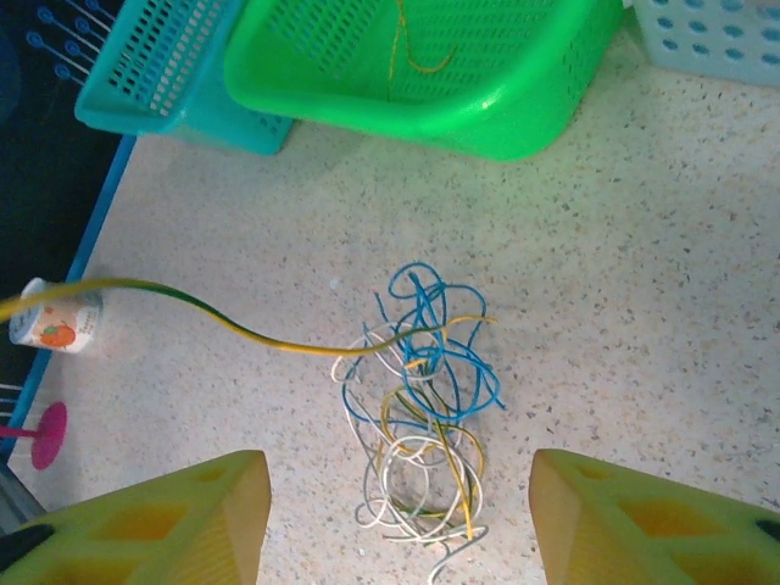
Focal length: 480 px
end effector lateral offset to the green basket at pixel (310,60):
left: 6.6 cm
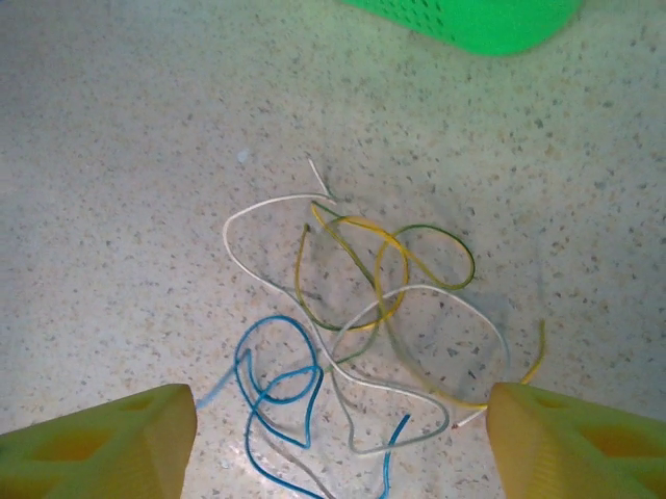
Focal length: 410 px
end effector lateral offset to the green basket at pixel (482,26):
right: 6.2 cm
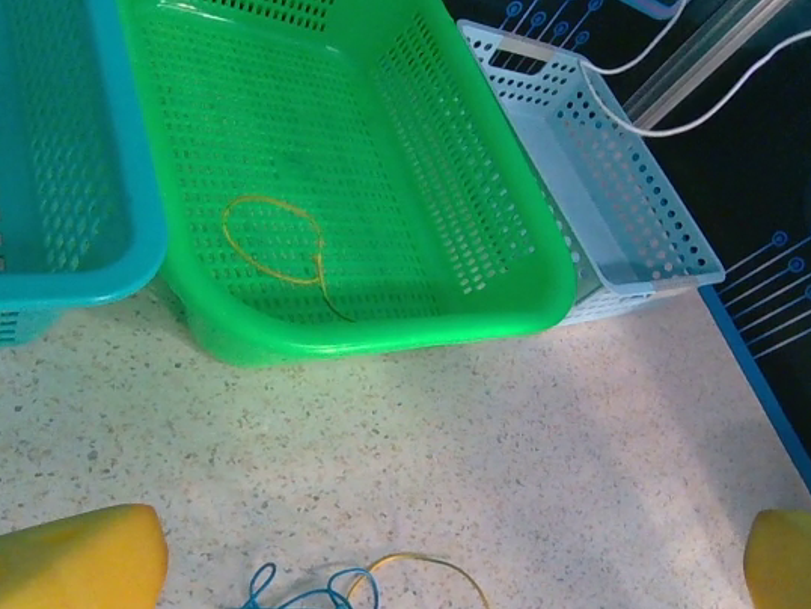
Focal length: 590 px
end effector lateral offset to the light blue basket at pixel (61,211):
left: 19.2 cm
